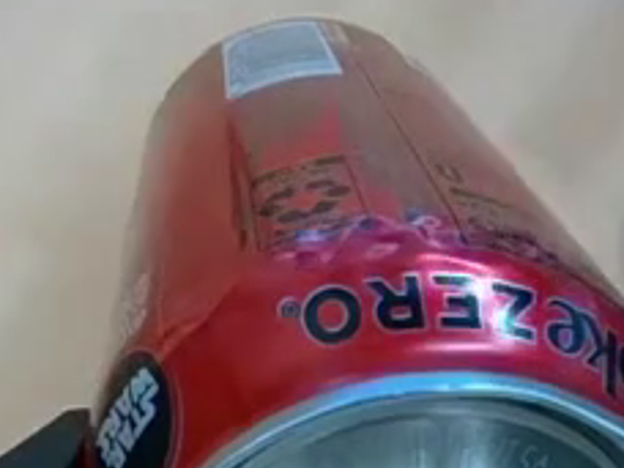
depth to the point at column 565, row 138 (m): 0.432
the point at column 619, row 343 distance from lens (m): 0.078
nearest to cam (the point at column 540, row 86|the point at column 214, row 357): point at column 214, row 357
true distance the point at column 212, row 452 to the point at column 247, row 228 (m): 0.025
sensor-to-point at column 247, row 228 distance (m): 0.089
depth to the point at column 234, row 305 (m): 0.080
